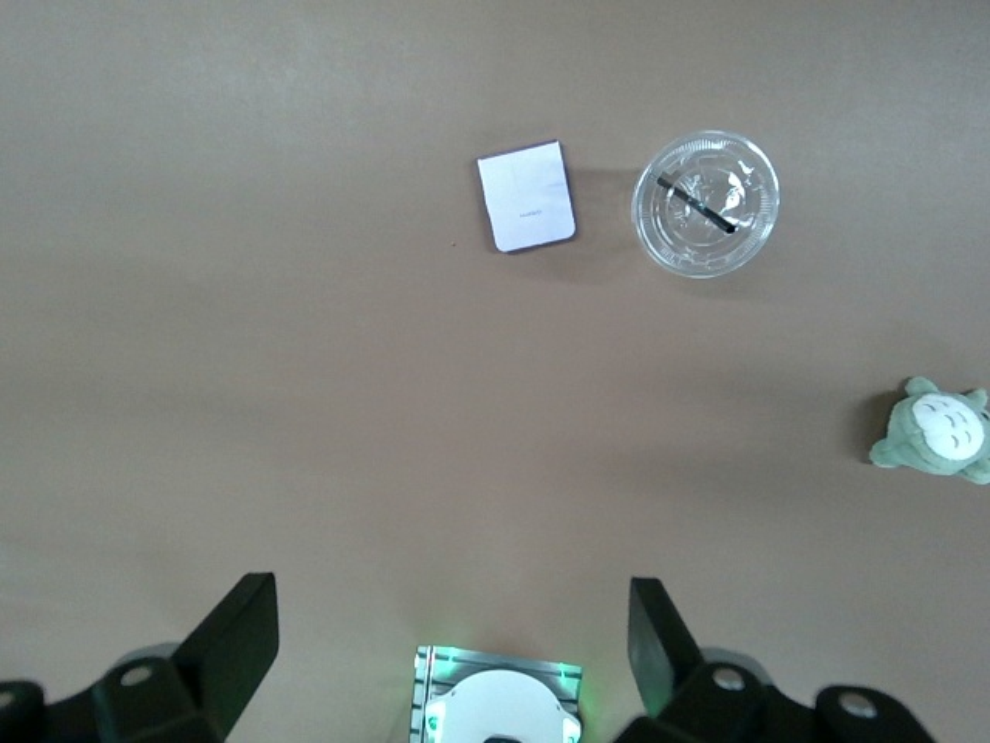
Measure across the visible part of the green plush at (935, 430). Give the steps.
True size ≈ 7.5 cm
Endpoints: (928, 473), (942, 392)
Size in the image = √((942 - 928)² + (473 - 392)²) = 82 px
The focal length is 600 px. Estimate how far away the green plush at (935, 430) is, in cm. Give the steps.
Depth = focal length × true size / size in the image = 600 × 7.5 / 82 = 54.9 cm
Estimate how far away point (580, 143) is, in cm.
53.7
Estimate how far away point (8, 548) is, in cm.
70.2
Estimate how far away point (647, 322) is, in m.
0.580
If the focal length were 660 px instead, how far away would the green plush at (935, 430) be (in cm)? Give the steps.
Depth = focal length × true size / size in the image = 660 × 7.5 / 82 = 60.4 cm
